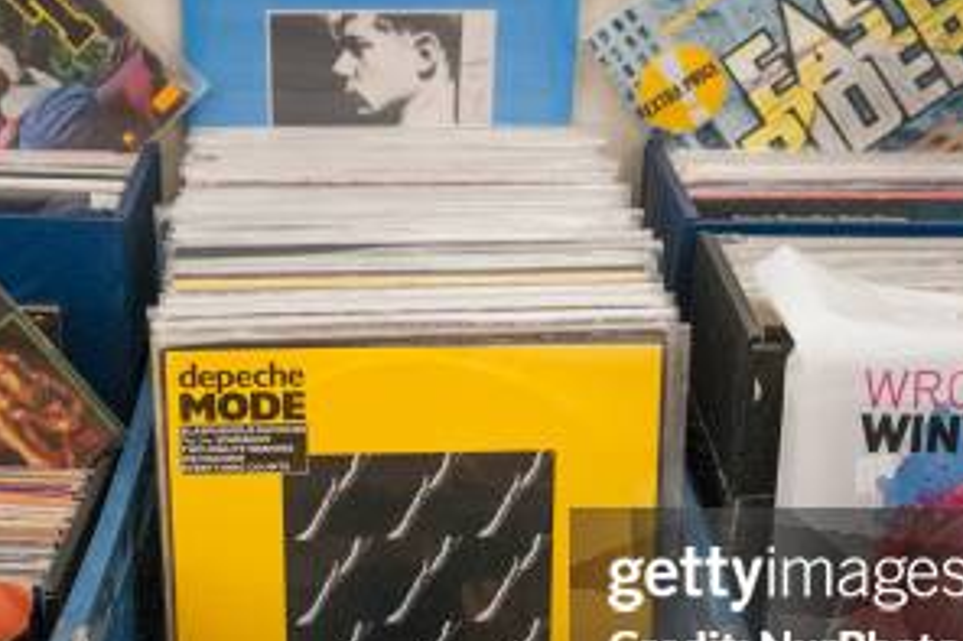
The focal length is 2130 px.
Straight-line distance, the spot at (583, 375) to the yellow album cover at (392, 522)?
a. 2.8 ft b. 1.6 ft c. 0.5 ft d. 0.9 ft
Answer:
c
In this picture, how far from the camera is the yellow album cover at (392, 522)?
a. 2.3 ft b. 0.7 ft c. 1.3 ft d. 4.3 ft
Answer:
d
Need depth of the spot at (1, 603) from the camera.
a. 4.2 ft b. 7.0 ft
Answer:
a
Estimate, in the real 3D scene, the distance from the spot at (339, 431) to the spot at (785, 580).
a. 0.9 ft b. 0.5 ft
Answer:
a
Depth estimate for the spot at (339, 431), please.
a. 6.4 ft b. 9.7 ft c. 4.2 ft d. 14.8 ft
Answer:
c
